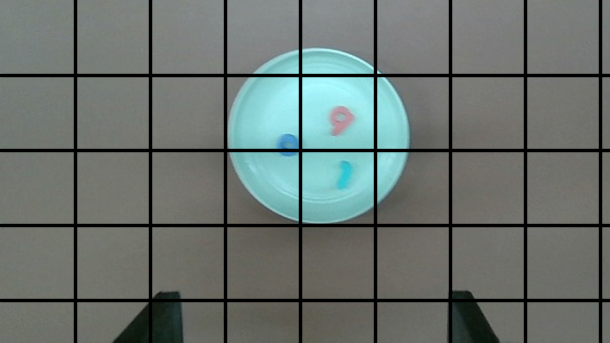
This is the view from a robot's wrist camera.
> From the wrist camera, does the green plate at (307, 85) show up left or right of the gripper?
Left for the green plate at (307, 85).
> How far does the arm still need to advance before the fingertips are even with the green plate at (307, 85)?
35.2 centimeters forward.
